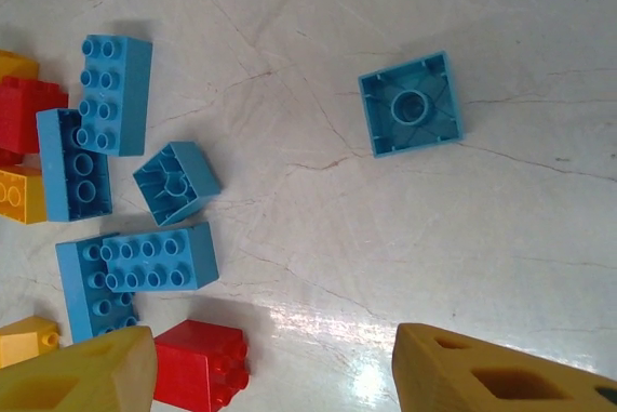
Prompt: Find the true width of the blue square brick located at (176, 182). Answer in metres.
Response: Approx. 0.037 m

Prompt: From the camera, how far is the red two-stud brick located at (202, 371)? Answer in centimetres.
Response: Approx. 20.1 cm

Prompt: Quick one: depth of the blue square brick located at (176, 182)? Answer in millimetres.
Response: Approx. 222 mm

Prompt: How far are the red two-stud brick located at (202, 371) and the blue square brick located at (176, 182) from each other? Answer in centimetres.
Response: Approx. 9.4 cm

